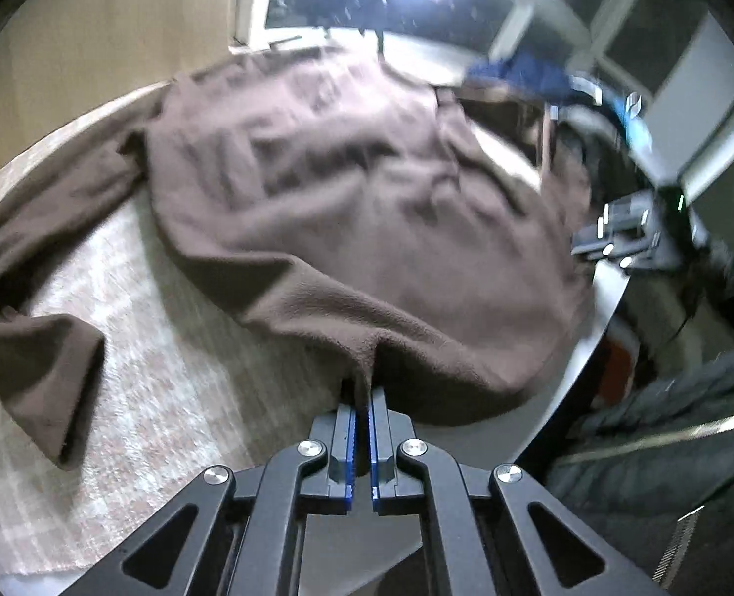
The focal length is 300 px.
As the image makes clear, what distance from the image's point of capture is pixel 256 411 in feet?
0.566

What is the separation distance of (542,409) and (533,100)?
0.485 meters

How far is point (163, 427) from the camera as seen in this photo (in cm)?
15.1

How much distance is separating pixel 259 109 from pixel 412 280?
267 mm

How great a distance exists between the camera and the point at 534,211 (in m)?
0.307

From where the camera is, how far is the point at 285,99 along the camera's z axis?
1.017ft

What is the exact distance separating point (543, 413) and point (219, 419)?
247 millimetres

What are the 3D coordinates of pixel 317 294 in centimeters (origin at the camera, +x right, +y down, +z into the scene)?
(-2.3, -0.2, 14.3)

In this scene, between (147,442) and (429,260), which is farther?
(429,260)

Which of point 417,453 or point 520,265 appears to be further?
point 520,265

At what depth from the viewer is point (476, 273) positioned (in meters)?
0.236

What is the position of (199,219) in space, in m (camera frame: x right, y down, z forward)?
(-0.121, -0.057, 0.193)

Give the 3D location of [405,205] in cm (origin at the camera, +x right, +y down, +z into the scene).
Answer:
(3.3, -8.0, 25.3)

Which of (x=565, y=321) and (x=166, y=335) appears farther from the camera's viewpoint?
(x=565, y=321)

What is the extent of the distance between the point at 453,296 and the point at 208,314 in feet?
0.574

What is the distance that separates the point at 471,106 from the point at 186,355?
0.524 m

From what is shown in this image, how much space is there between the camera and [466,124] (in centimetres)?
37.6

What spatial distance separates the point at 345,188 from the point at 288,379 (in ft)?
0.519

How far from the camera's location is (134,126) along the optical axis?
0.229m

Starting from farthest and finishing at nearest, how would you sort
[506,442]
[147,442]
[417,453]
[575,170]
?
[575,170] → [506,442] → [147,442] → [417,453]

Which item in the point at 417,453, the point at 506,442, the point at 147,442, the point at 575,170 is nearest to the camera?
the point at 417,453

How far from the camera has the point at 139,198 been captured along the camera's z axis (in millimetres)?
213

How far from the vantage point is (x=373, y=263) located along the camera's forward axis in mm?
214
